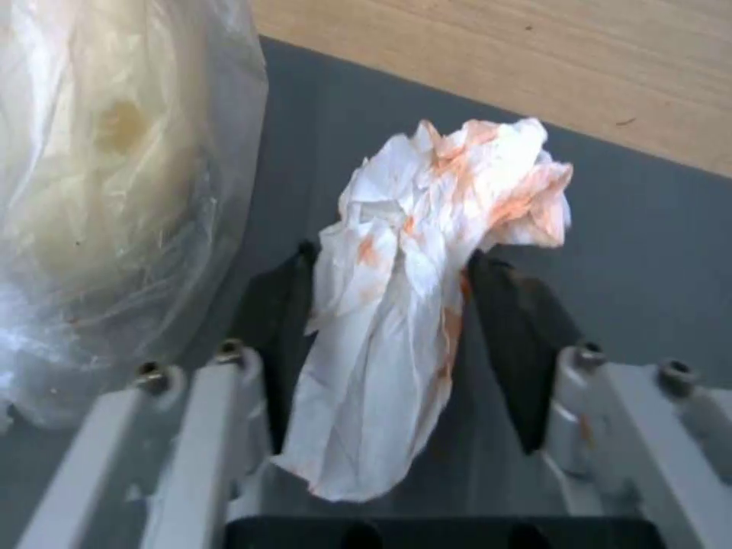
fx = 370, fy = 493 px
the crumpled white tissue at pixel <427, 229> depth: 115 mm
estimated 3D distance, point <475, 36> to the crumpled white tissue at pixel <427, 229>: 127 mm
point <63, 276> range from camera: 72 mm
point <568, 104>/the dark mat at pixel <649, 252> closer to camera: the dark mat at pixel <649, 252>
